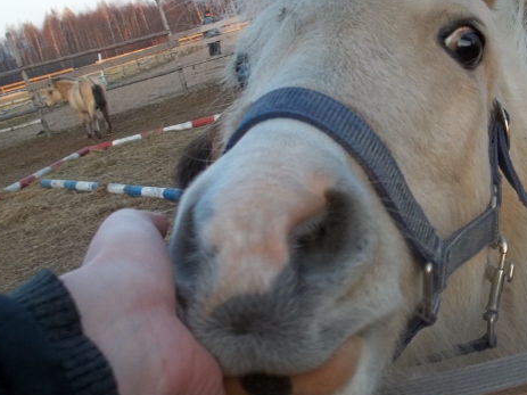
Q: The metal buckle at (496,290) is it farther from camera than the spot at (336,197)?
A) Yes
B) No
A: A
Q: How far away does the spot at (233,273) sit from the point where this was shot?
A) 6.9 inches
B) 13.4 inches
A: B
Q: i need the depth for the spot at (314,342)
A) 54.7 inches
B) 13.6 inches
C) 21.6 inches
D) 34.4 inches
A: B
Q: Does the spot at (210,281) fall at a range of less than 8 inches from the camera?
A) Yes
B) No
A: B
Q: Give an estimate of the distance between the spot at (336,197) and the metal buckle at (496,290).
A) 11.6 inches
B) 19.6 inches
C) 6.8 inches
D) 4.0 inches
A: C
